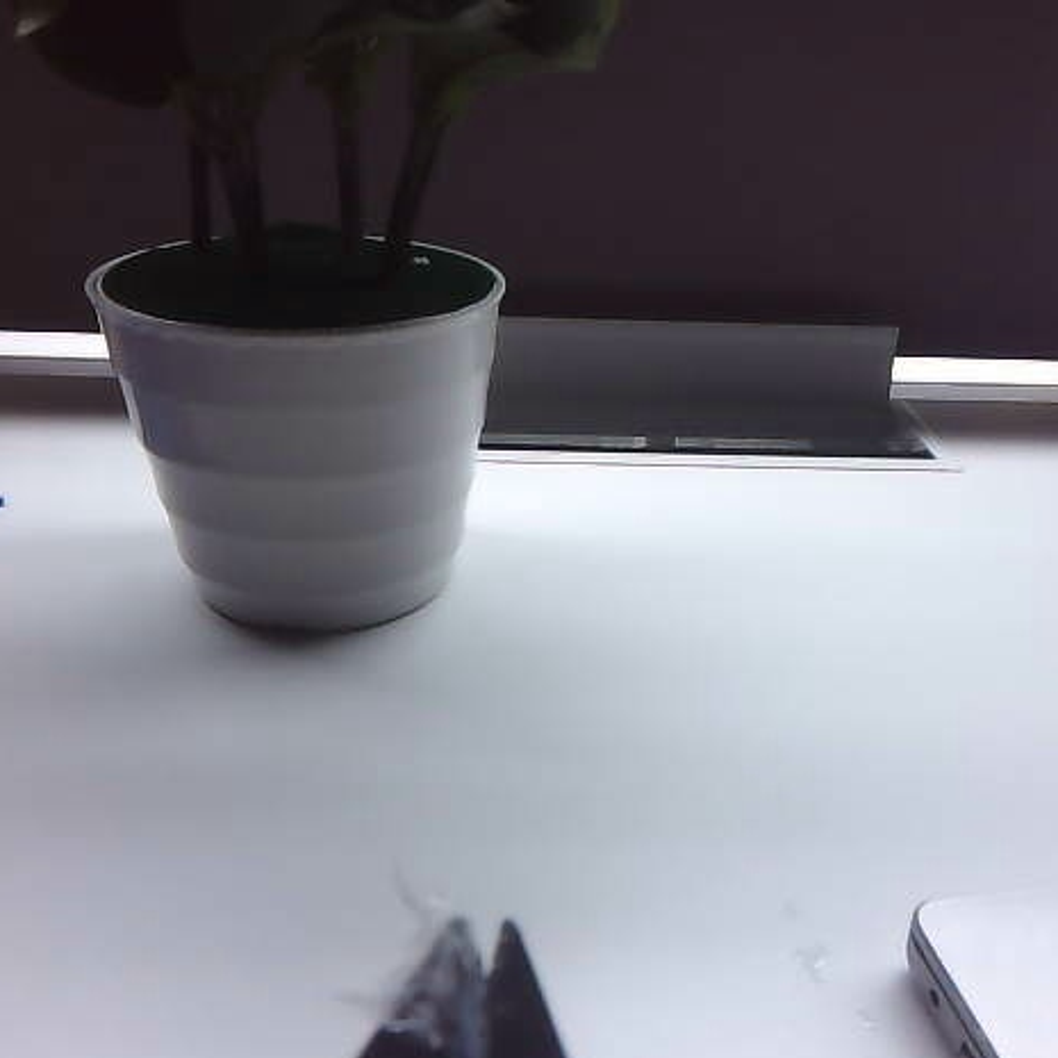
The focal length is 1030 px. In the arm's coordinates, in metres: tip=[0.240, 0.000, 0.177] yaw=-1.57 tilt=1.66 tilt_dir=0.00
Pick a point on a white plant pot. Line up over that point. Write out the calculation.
White plant pot: pixel (310, 453)
Going straight down, the gripper lands: below the image
Offset right in the image ~ -0.091 m
Offset up in the image ~ 0.292 m
Image right, in the arm's axes = (cos(yaw), sin(yaw)) = (cos(-1.57), sin(-1.57)) = (0.001, -1.000)
Image up, in the arm's axes = (-sin(yaw), cos(yaw)) = (1.000, 0.001)
Move = offset right * image right + offset up * image up = -0.091 * (0.001, -1.000) + 0.292 * (1.000, 0.001) = (0.292, 0.091) m
Target = tip + move = (0.240, 0.000) + (0.292, 0.091) = (0.532, 0.091) m
Length of the move = sqrt(0.292**2 + 0.091**2) = 0.306 m
Lined up before the move (within 0.02 m)? 0.306 >= 0.02, so no
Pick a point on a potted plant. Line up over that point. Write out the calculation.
Potted plant: pixel (299, 362)
Going straight down, the gripper lands: below the image
Offset right in the image ~ -0.090 m
Offset up in the image ~ 0.283 m
Image right, in the arm's axes = (cos(yaw), sin(yaw)) = (cos(-1.57), sin(-1.57)) = (0.001, -1.000)
Image up, in the arm's axes = (-sin(yaw), cos(yaw)) = (1.000, 0.001)
Move = offset right * image right + offset up * image up = -0.090 * (0.001, -1.000) + 0.283 * (1.000, 0.001) = (0.283, 0.090) m
Target = tip + move = (0.240, 0.000) + (0.283, 0.090) = (0.523, 0.090) m
Length of the move = sqrt(0.283**2 + 0.090**2) = 0.297 m
Lined up before the move (within 0.02 m)? 0.297 >= 0.02, so no
